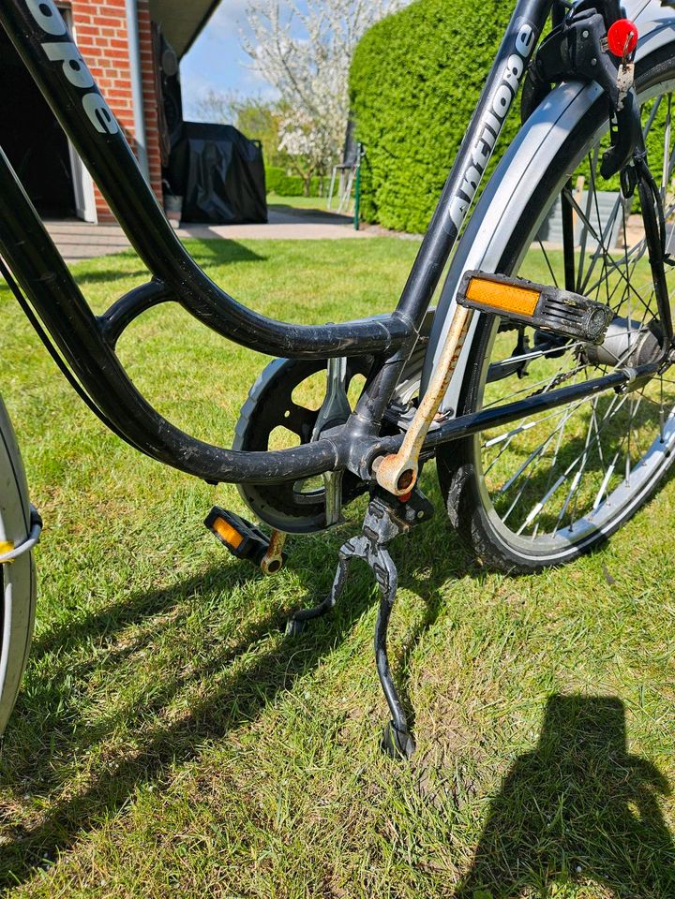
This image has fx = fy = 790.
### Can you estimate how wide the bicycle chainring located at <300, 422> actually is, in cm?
18.5

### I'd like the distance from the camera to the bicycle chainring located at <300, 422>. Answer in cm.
86.4

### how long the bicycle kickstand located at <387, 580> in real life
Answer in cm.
28.0

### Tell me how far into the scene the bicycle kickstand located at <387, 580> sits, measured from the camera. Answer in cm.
82.2

